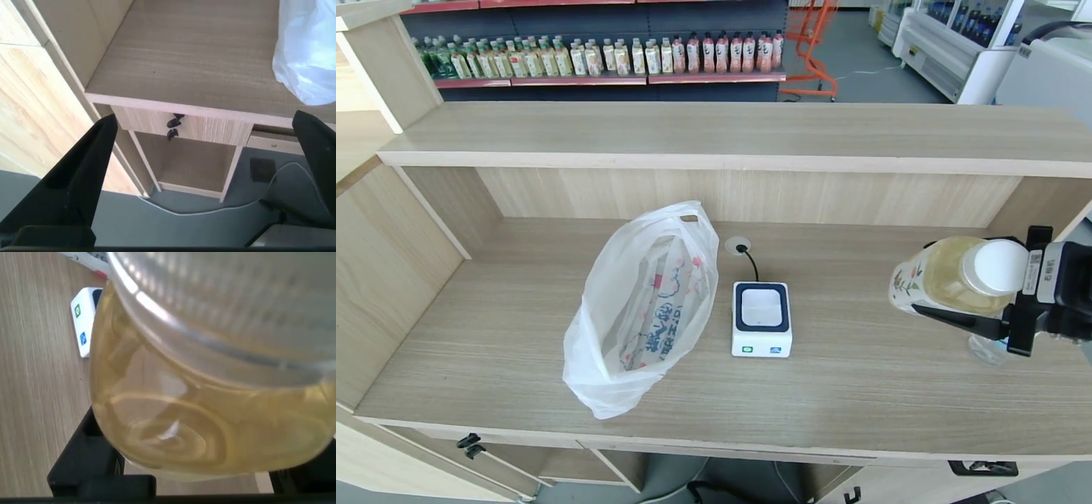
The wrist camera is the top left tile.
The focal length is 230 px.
Q1. Estimate the distance from the camera to the point at (x=243, y=192).
(A) 169.6cm
(B) 102.0cm
(C) 282.2cm
A1. B

Q2. What's the depth of the point at (x=70, y=64) in this frame?
(A) 169.0cm
(B) 39.6cm
(C) 104.2cm
(D) 64.3cm
A2. B

Q3. Nearer to camera: the bag near (x=334, y=48), or the point at (x=221, y=115)?
(A) the point at (x=221, y=115)
(B) the bag near (x=334, y=48)
A3. B

Q4. At what distance from the camera does the point at (x=244, y=191) appear?
(A) 102.1cm
(B) 288.5cm
(C) 60.7cm
(D) 171.6cm
A4. A

Q5. quick check: the point at (x=286, y=189) or the point at (x=267, y=99) closer to cam?
(A) the point at (x=286, y=189)
(B) the point at (x=267, y=99)
A5. B

Q6. From the camera, how far is the point at (x=165, y=109)?
(A) 42.4cm
(B) 23.4cm
(C) 138.5cm
(D) 76.6cm
A6. A

